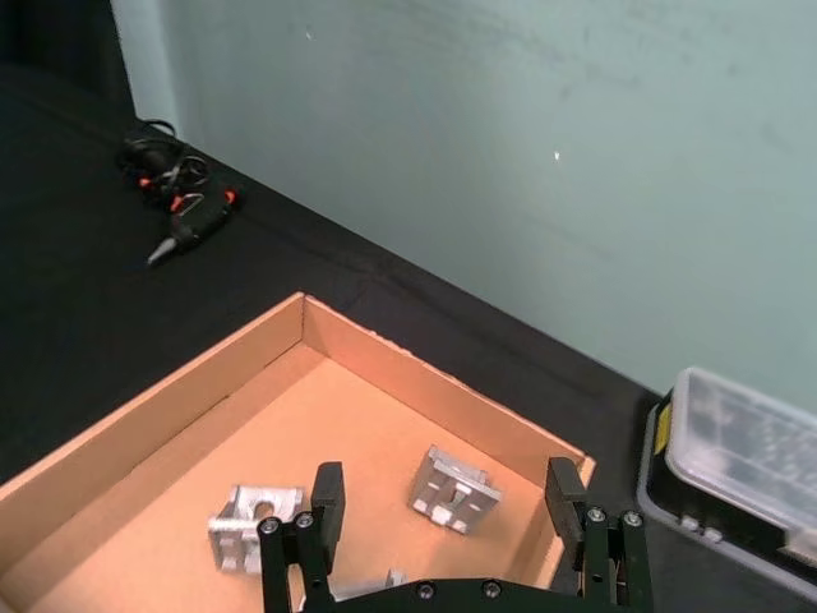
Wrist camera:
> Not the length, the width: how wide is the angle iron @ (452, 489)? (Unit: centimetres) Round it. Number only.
4
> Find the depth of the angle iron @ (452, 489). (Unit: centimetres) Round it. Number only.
24
